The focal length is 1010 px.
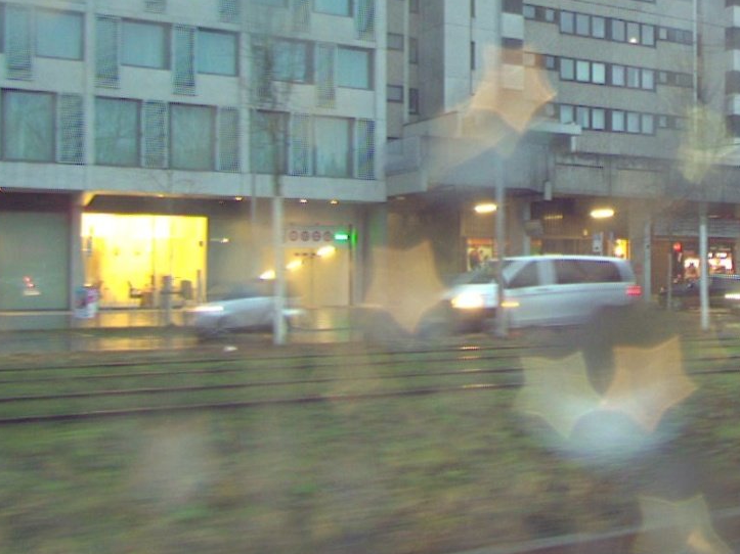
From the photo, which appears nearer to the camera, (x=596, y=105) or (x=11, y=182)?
(x=11, y=182)

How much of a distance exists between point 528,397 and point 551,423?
1243mm

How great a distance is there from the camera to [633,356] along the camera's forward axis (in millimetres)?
13641

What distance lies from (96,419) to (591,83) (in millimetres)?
56720

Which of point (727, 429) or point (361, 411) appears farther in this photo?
point (361, 411)

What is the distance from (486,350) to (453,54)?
4156 centimetres

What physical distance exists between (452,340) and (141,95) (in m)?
24.3

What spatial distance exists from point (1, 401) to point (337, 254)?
3492cm

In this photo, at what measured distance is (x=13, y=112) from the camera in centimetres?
3575

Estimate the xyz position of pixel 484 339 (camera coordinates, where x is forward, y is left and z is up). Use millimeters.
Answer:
(17049, -1971, -1023)

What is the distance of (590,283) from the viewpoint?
76.2 feet

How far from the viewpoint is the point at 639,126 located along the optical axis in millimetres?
63520

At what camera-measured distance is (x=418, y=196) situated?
52128 mm

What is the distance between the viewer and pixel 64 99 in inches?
1422

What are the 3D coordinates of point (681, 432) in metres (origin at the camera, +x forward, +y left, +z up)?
(7.58, -2.39, -1.15)

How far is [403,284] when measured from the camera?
1838 inches

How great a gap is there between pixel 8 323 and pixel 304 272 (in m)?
19.4

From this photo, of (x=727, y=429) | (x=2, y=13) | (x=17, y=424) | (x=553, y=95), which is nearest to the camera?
(x=727, y=429)

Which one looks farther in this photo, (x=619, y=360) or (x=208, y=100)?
(x=208, y=100)

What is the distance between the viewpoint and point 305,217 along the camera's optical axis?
43.0 meters

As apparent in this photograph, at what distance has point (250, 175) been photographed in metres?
39.1

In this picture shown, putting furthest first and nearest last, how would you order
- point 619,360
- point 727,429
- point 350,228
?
point 350,228 > point 619,360 > point 727,429

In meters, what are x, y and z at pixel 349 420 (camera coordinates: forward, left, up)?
(8.27, 0.15, -1.12)
